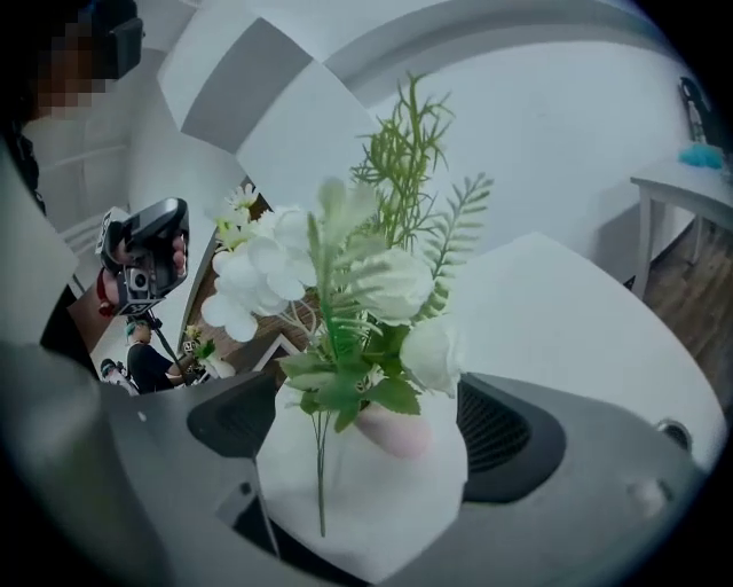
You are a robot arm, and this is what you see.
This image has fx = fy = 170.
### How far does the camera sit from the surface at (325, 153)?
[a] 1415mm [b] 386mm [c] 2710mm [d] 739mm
[b] 386mm

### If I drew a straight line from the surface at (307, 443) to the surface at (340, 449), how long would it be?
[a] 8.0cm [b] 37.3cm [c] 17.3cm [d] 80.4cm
[a] 8.0cm

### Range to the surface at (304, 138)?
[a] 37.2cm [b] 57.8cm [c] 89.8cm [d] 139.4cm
[a] 37.2cm

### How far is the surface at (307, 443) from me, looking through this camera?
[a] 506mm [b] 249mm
[b] 249mm

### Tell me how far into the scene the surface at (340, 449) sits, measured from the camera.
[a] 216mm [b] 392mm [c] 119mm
[a] 216mm

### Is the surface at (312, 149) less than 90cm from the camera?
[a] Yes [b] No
[a] Yes

